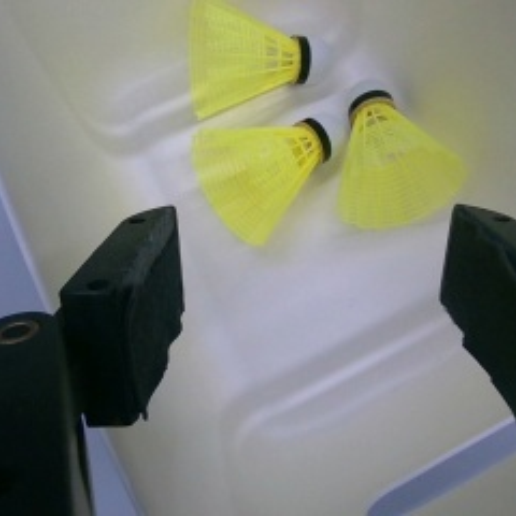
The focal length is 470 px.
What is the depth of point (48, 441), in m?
0.054
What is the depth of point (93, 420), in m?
0.079
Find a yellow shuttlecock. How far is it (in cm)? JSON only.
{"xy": [403, 177], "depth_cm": 24.2}
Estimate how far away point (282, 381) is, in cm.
25.2
